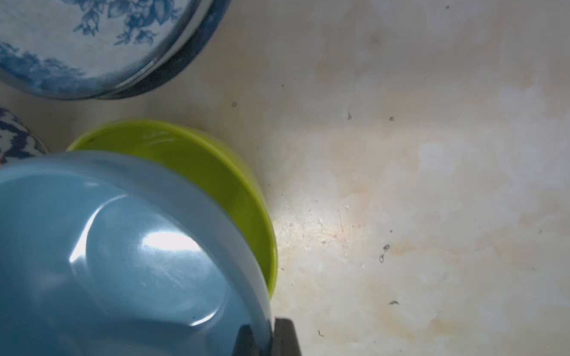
- Euclidean the spot at 374,228–the spot at 173,61 (inches): 5.3
- farther item, the spot at 173,61 vs the spot at 311,267: spot at 311,267
- the spot at 374,228 compared to the spot at 127,222, nearer: spot at 127,222
- the spot at 344,168 camera distance (inches): 6.3
